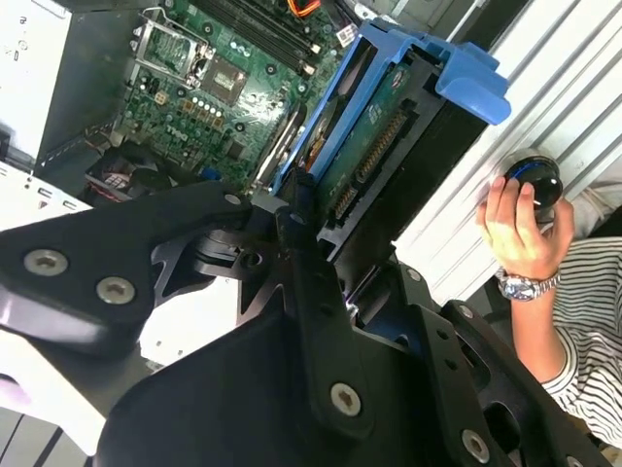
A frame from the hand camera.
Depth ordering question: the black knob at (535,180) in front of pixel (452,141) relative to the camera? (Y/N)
N
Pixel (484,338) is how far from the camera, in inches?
4.2
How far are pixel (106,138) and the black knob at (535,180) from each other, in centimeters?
47.7
